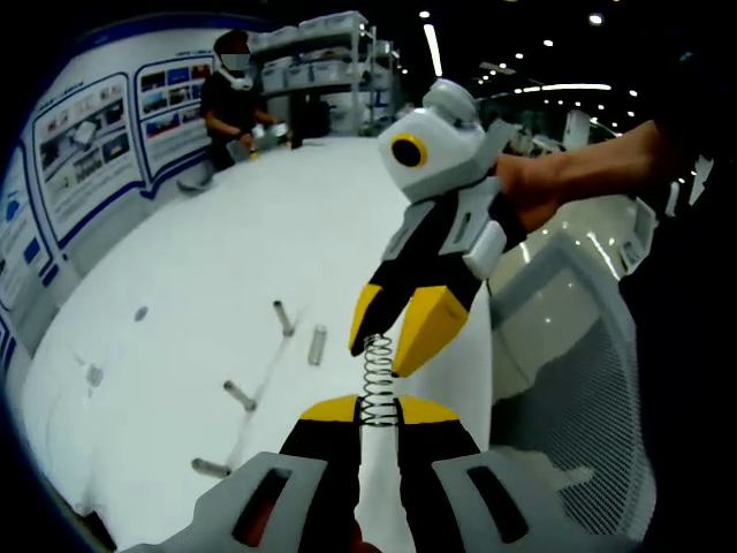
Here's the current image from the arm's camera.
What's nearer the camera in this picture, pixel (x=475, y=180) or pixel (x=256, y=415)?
pixel (x=475, y=180)
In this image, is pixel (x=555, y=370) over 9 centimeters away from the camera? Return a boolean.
true
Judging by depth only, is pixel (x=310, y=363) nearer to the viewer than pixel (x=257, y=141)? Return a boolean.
true
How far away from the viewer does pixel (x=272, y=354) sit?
28.5 centimeters
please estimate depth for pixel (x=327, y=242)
47.2 centimeters
